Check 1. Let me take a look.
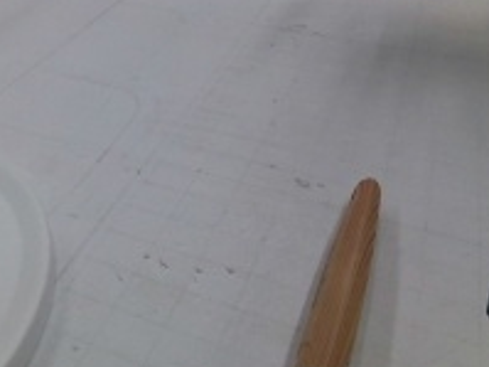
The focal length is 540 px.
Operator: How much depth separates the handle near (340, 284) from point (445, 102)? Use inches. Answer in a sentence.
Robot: Taking the handle near (340, 284) as the reference, point (445, 102) is farther away by 6.2 inches.
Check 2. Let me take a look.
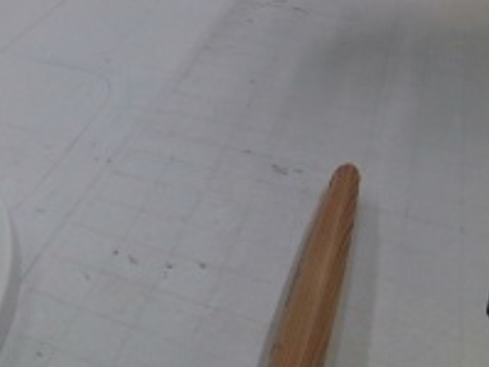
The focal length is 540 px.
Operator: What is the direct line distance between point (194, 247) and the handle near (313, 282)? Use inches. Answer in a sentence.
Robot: A straight line from point (194, 247) to the handle near (313, 282) would be 2.4 inches long.
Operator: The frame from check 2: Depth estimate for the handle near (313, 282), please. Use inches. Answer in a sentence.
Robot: From where the picture was taken, the handle near (313, 282) is about 7.8 inches away.
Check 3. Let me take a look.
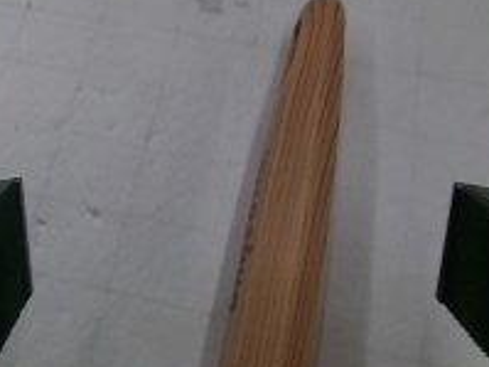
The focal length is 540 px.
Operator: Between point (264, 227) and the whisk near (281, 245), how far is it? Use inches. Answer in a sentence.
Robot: As the crow flies, the whisk near (281, 245) to point (264, 227) is 0.2 inches.
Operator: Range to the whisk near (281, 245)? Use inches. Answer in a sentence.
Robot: The whisk near (281, 245) is at a depth of 4.5 inches.
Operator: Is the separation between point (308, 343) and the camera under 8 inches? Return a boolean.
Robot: True
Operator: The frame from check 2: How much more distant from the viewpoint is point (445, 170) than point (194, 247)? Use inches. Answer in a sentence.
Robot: The distance from the camera to point (445, 170) minus the distance to point (194, 247) comes out to 2.0 inches.
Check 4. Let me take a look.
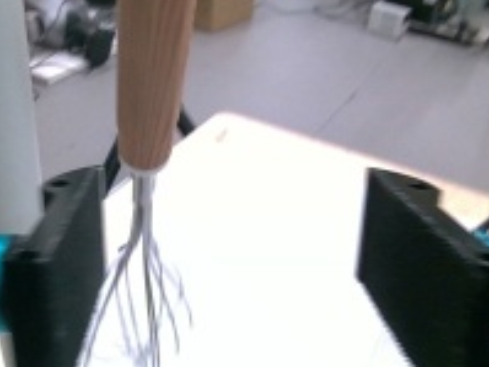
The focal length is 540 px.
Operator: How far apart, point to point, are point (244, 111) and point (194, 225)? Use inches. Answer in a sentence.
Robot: The distance from point (244, 111) to point (194, 225) is 66.7 inches.
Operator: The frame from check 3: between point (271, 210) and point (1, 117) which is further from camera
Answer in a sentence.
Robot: For point (271, 210) versus point (1, 117), the deeper object is point (1, 117).
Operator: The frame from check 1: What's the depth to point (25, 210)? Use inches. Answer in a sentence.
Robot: Point (25, 210) has a depth from the camera of 9.6 inches.
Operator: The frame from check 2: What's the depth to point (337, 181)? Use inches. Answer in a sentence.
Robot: Looking through the camera, point (337, 181) is about 9.8 inches away.
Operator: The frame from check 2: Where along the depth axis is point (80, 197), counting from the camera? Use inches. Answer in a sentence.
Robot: The camera is separated from point (80, 197) by 9.9 inches.
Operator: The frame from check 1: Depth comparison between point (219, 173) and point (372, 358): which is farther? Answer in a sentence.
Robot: Of point (219, 173) and point (372, 358), the one with the larger depth is point (219, 173).
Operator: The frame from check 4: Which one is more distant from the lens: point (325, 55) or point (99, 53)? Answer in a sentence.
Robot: Ranking point (325, 55) and point (99, 53) by depth, the farther comes out as point (325, 55).
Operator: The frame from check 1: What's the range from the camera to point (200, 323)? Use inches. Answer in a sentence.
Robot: Relative to the camera, point (200, 323) sits at a depth of 8.5 inches.
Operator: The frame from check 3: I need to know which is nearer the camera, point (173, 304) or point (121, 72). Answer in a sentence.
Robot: Looking at point (173, 304) and point (121, 72), the camera sits closer to point (173, 304).
